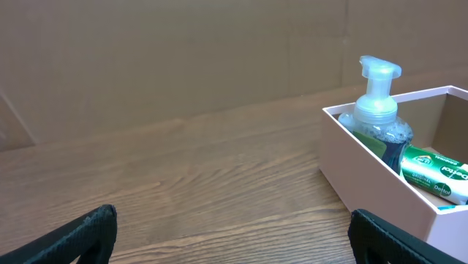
1. What about the container located at (366, 172), within 20 in of the jaw tips?
[A] Yes
[B] No
A
